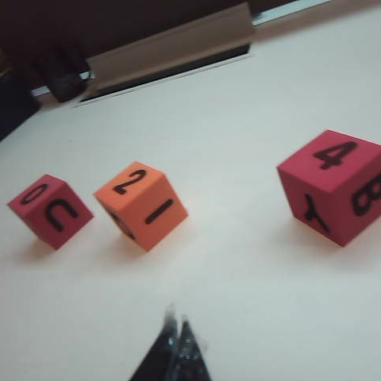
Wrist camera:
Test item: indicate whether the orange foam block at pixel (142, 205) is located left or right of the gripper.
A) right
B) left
B
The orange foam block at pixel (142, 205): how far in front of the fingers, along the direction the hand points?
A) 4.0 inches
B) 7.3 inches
B
